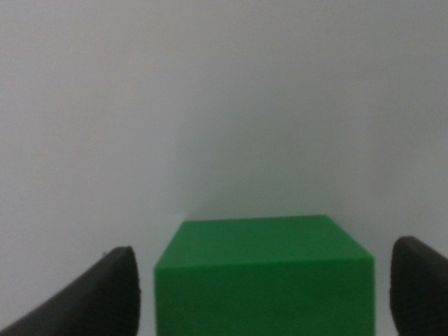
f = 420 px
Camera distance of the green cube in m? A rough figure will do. 0.11
